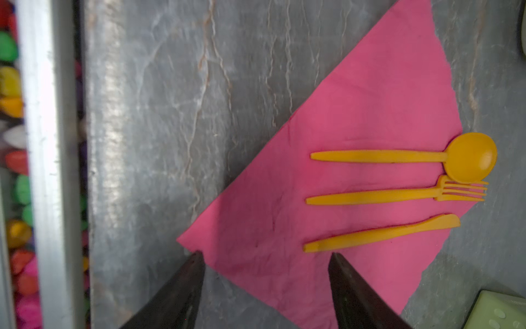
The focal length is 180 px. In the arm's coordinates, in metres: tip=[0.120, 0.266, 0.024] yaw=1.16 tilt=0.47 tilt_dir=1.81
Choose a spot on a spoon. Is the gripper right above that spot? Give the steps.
Spoon: at (468, 158)
Spot straight below the gripper: (256, 250)
Gap right in the image ≈ 0.179 m
Gap up in the image ≈ 0.039 m
Image right, in the arm's axes = (cos(yaw), sin(yaw)) = (cos(1.16), sin(1.16)) = (0.399, 0.917)
Image up, in the arm's axes = (-sin(yaw), cos(yaw)) = (-0.917, 0.399)
Move = gap right × image right + gap up × image up = 0.179 × (0.399, 0.917) + 0.039 × (-0.917, 0.399) = (0.036, 0.180) m
Target = tip + move = (0.120, 0.266) + (0.036, 0.180) = (0.156, 0.446) m
Length of the move = √(0.036² + 0.180²) = 0.184 m
Lined up (within 0.02 m)? 0.184 ≥ 0.02, so no
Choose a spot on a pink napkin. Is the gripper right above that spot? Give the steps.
Pink napkin: at (384, 103)
Spot straight below the gripper: (256, 250)
Gap right in the image ≈ 0.088 m
Gap up in the image ≈ 0.078 m
Image right, in the arm's axes = (cos(yaw), sin(yaw)) = (cos(1.16), sin(1.16)) = (0.399, 0.917)
Image up, in the arm's axes = (-sin(yaw), cos(yaw)) = (-0.917, 0.399)
Move = gap right × image right + gap up × image up = 0.088 × (0.399, 0.917) + 0.078 × (-0.917, 0.399) = (-0.036, 0.112) m
Target = tip + move = (0.120, 0.266) + (-0.036, 0.112) = (0.084, 0.378) m
Length of the move = √((-0.036)² + 0.112²) = 0.118 m
Lined up (within 0.02 m)? 0.118 ≥ 0.02, so no
